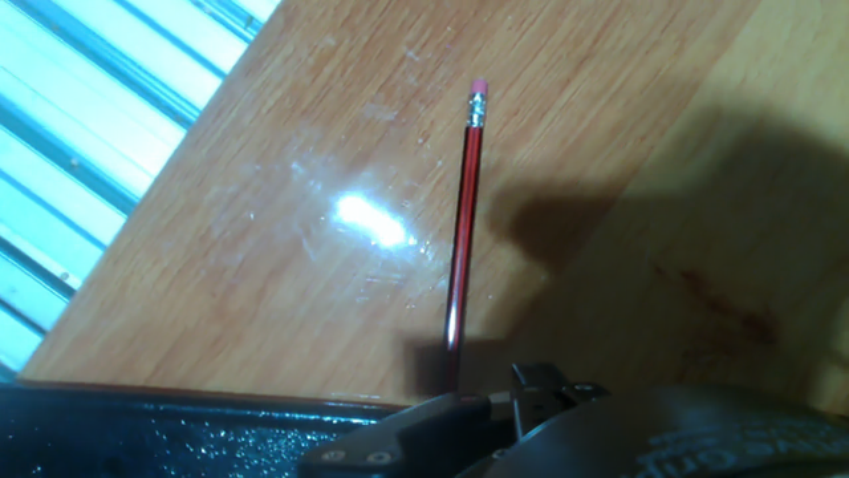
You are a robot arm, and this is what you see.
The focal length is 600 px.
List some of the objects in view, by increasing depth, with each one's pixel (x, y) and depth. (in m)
1. black speckled panel: [63, 433]; 0.249 m
2. red pencil: [458, 284]; 0.254 m
3. white slatted metal panel: [96, 96]; 0.257 m

